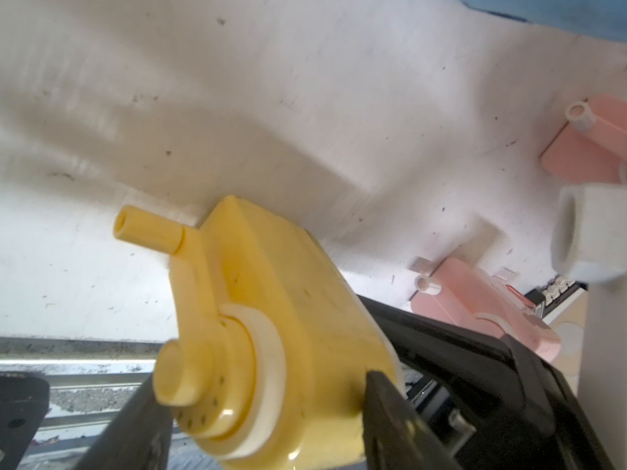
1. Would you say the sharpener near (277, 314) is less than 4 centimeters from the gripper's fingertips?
Yes
